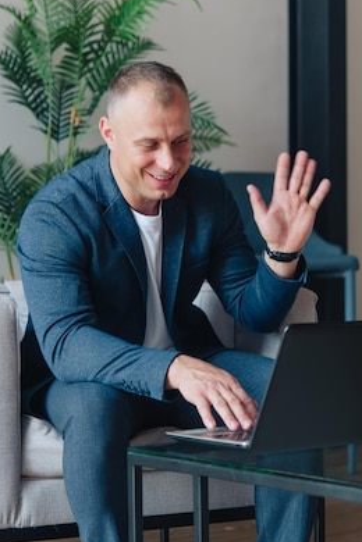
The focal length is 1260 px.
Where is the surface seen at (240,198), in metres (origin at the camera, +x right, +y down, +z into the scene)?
(0.20, -0.25, 4.30)

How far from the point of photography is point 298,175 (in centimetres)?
227

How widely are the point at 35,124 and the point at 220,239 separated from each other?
5.89 feet

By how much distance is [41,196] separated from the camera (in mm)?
2323

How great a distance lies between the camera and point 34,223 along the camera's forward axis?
228cm

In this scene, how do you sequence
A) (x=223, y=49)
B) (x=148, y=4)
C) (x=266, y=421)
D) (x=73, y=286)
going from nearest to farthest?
(x=266, y=421), (x=73, y=286), (x=148, y=4), (x=223, y=49)

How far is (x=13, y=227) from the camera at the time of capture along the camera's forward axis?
381cm

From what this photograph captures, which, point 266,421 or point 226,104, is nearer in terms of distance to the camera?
point 266,421

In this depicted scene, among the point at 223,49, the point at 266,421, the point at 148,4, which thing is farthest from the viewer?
the point at 223,49

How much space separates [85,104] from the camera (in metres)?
4.20

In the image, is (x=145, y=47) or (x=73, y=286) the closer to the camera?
(x=73, y=286)

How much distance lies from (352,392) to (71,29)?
226 cm

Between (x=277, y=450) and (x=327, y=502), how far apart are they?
192 centimetres

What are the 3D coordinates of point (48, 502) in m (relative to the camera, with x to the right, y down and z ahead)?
(-0.23, 0.40, 2.20)

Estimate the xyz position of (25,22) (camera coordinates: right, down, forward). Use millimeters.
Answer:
(-462, -740, 3778)

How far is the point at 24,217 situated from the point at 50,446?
1.40ft

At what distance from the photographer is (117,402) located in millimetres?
2113

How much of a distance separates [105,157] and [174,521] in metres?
0.68

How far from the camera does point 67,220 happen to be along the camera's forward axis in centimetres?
227

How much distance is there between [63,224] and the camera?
7.43 feet

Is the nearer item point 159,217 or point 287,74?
point 159,217

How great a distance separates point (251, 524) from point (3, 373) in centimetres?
124

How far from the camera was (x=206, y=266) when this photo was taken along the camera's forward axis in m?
2.47
